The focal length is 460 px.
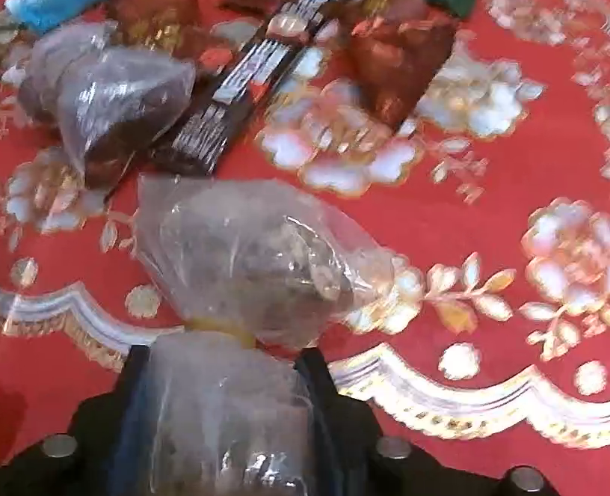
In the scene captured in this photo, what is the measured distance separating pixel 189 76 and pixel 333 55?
0.073 meters

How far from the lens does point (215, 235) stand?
0.372ft

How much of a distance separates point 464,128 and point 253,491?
0.510 ft

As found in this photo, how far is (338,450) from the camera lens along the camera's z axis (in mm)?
79

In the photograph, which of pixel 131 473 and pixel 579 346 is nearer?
pixel 131 473

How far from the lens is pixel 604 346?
5.41 inches

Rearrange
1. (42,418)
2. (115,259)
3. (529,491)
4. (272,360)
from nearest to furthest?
1. (529,491)
2. (272,360)
3. (42,418)
4. (115,259)

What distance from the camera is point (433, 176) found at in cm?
16.5

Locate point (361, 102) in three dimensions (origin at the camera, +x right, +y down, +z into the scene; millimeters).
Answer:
(24, -59, 181)

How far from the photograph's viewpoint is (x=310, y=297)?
0.109 metres

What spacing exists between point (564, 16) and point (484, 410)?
233 mm

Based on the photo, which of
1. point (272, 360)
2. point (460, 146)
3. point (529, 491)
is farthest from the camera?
point (460, 146)

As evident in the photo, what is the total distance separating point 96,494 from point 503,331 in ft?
0.416

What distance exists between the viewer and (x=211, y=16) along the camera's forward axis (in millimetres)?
207

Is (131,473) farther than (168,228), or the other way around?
(168,228)

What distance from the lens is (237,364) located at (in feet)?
0.318

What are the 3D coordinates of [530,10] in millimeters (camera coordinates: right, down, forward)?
(138, -135, 220)

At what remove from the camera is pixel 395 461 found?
0.075m

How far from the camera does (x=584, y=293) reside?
0.479 ft

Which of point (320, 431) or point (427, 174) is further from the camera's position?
point (427, 174)

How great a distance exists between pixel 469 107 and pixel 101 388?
177 mm

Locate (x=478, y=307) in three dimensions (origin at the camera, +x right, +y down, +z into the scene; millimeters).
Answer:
(58, 19, 144)

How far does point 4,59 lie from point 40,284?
14.9cm
